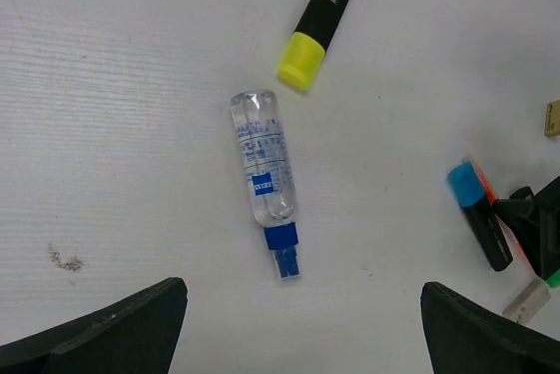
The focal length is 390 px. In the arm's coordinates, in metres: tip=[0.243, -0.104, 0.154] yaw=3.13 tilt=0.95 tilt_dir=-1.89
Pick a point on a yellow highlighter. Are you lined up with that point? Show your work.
Yellow highlighter: pixel (309, 41)
Spot straight below the gripper: (230, 267)
Error right in the picture ≈ 0.051 m
Error up in the picture ≈ 0.162 m
Picture right, in the arm's axes = (cos(yaw), sin(yaw)) = (cos(3.13), sin(3.13)) = (-1.000, 0.012)
Picture up, in the arm's axes = (-sin(yaw), cos(yaw)) = (-0.012, -1.000)
Move = error right · picture right + error up · picture up = 0.051 · (-1.000, 0.012) + 0.162 · (-0.012, -1.000) = (-0.053, -0.161) m
Target = tip + move = (0.243, -0.104) + (-0.053, -0.161) = (0.190, -0.265) m
Distance to move = √((-0.053)² + (-0.161)²) = 0.169 m
Lined up (within 0.02 m)? 0.169 ≥ 0.02, so no
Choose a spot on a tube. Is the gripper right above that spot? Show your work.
Tube: pixel (265, 177)
Spot straight below the gripper: (230, 267)
Error right in the picture ≈ 0.016 m
Error up in the picture ≈ 0.060 m
Picture right, in the arm's axes = (cos(yaw), sin(yaw)) = (cos(3.13), sin(3.13)) = (-1.000, 0.012)
Picture up, in the arm's axes = (-sin(yaw), cos(yaw)) = (-0.012, -1.000)
Move = error right · picture right + error up · picture up = 0.016 · (-1.000, 0.012) + 0.060 · (-0.012, -1.000) = (-0.017, -0.060) m
Target = tip + move = (0.243, -0.104) + (-0.017, -0.060) = (0.226, -0.164) m
Distance to move = √((-0.017)² + (-0.060)²) = 0.062 m
Lined up (within 0.02 m)? 0.062 ≥ 0.02, so no
